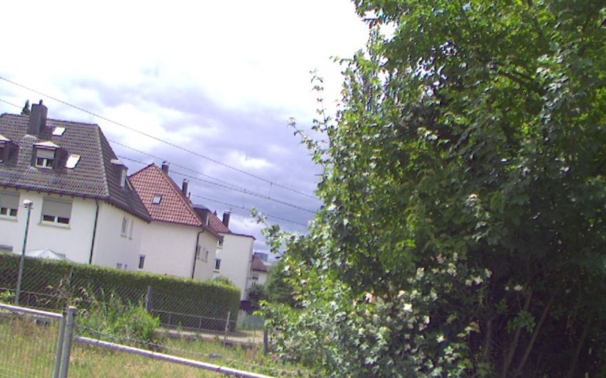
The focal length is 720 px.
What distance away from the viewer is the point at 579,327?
5.60m

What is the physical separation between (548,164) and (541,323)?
1070mm

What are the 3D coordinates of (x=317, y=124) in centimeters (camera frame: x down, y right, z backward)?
(-38, 8, -468)

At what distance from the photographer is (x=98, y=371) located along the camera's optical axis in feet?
33.1

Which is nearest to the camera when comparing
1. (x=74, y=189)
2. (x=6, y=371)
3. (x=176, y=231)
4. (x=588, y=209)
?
(x=588, y=209)

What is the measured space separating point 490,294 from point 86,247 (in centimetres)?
3737

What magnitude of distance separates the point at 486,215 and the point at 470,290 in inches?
30.0

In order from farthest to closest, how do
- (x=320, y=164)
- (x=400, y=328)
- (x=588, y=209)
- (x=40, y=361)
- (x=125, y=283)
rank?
(x=125, y=283), (x=40, y=361), (x=320, y=164), (x=400, y=328), (x=588, y=209)

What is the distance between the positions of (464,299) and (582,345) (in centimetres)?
224

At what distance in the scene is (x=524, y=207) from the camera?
4108 millimetres

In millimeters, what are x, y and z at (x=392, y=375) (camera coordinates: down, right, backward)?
(1083, 537, -4331)

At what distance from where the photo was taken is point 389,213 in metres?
5.46

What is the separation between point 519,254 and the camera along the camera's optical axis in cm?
451

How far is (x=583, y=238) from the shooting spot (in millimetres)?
4557

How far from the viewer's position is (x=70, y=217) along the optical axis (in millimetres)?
39739

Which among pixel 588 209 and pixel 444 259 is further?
pixel 444 259

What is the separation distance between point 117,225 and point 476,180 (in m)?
40.2

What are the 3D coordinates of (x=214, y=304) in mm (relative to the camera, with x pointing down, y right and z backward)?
(5363, -4279, -34439)

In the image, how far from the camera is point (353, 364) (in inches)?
182

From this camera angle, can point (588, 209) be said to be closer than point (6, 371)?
Yes

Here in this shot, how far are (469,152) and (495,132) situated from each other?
0.21 metres

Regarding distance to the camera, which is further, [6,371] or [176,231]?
[176,231]

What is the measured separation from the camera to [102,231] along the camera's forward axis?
39.9 m
